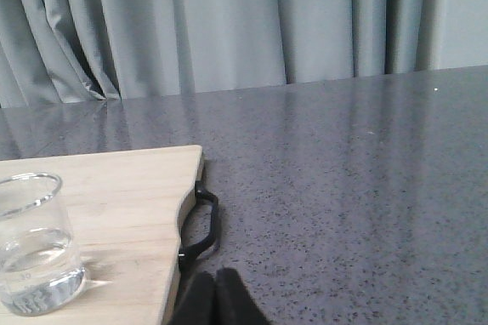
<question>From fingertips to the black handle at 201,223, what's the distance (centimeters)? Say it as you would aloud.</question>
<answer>twenty centimetres</answer>
